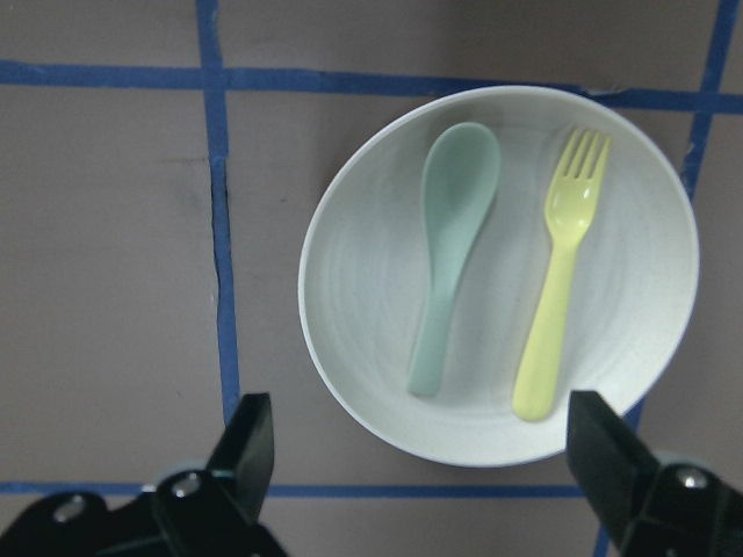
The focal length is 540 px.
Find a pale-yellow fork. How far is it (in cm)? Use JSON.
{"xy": [556, 297], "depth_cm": 28.6}
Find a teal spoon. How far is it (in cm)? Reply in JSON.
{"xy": [449, 250], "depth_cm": 28.6}
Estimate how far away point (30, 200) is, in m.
0.267
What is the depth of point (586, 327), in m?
0.310
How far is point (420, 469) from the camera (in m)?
0.339
